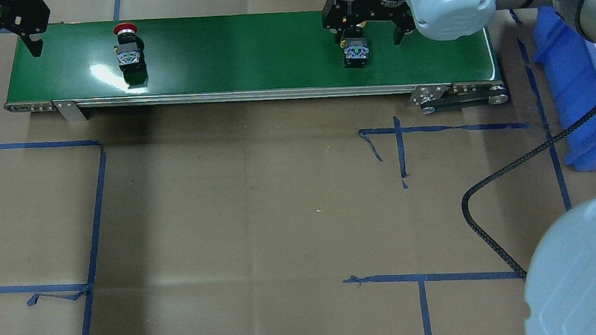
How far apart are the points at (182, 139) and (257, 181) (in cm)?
14.7
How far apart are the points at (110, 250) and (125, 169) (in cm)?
13.2
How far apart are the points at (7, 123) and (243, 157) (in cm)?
41.3
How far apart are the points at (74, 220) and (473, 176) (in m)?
0.629
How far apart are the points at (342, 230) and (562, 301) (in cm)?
56.1
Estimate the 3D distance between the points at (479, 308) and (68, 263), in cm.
60.5
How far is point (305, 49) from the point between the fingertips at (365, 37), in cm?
9.9
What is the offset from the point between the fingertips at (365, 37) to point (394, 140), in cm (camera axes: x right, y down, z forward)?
5.8, 15.9, 4.6
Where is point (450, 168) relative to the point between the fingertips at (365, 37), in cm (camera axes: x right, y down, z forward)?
14.0, 20.3, 2.1
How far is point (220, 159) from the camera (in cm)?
87.0
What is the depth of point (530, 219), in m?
0.804
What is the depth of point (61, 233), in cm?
83.4
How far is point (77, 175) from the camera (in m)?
0.873
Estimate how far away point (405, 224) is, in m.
0.807
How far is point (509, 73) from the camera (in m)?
0.906
